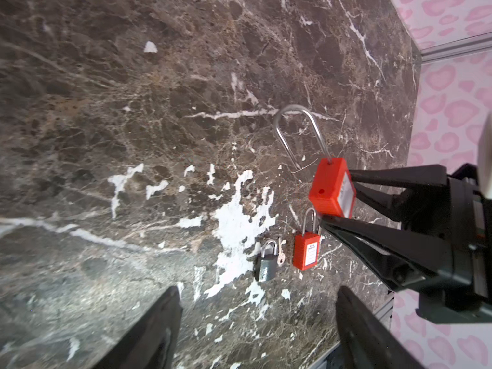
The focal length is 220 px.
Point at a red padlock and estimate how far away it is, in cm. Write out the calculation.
Pixel: (307, 241)
Opposite edges: (294, 237), (320, 240)
Size in pixels = sqrt((320 - 294)**2 + (240 - 237)**2) = 26 px
Physical size ~ 4.2 cm
Distance from the camera = focal length * physical size / size in pixels = 220 * 4.2 / 26 = 35.5 cm
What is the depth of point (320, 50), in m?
0.330
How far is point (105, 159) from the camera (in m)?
0.169
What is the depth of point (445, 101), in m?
0.666
